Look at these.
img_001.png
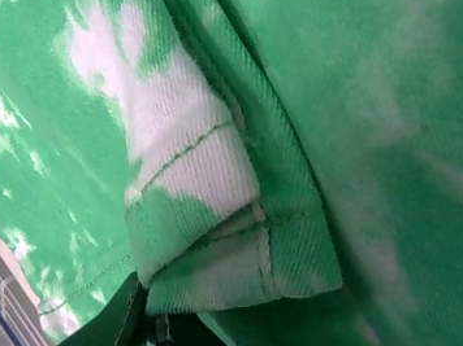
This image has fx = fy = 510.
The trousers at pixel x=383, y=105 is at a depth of 8 centimetres.
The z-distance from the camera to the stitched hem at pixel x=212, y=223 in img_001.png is 9 centimetres.
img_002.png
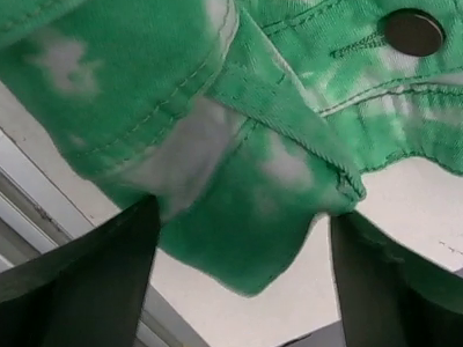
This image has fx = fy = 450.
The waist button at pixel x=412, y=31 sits 13 centimetres from the camera.
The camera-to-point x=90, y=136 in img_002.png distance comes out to 11 centimetres.
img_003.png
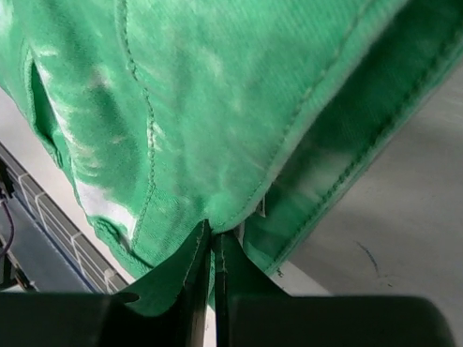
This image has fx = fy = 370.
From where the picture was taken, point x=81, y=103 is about 14 centimetres away.
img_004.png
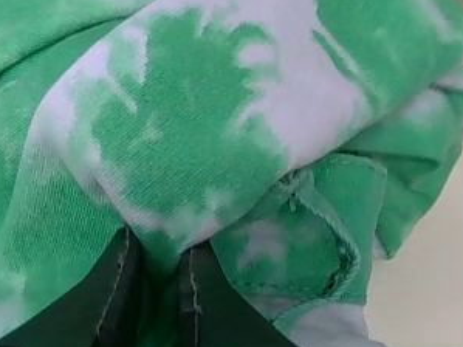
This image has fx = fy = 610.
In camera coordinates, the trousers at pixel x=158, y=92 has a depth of 13 centimetres.
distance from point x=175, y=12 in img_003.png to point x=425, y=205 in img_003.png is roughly 8 centimetres
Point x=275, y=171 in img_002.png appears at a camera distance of 12 centimetres.
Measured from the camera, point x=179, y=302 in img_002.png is 24 centimetres away.
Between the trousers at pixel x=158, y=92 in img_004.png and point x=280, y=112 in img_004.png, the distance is 3 centimetres.
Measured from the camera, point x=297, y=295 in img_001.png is 10 centimetres away.
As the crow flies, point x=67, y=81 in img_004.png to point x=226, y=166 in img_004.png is 4 centimetres.
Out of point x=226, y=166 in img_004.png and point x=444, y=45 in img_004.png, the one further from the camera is point x=444, y=45 in img_004.png.
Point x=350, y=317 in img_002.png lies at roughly 10 centimetres from the camera.
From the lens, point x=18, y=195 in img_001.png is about 18 centimetres away.
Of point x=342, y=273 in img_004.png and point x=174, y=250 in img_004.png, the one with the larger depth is point x=342, y=273 in img_004.png.
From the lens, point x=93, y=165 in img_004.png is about 13 centimetres away.
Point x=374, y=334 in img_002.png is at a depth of 8 centimetres.
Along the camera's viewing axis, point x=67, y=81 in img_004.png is 13 centimetres out.
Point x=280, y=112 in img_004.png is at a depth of 14 centimetres.
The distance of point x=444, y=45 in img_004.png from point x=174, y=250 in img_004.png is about 10 centimetres.
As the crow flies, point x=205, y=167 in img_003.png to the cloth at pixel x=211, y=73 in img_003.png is 3 centimetres.
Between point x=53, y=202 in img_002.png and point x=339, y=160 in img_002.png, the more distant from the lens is point x=53, y=202 in img_002.png.
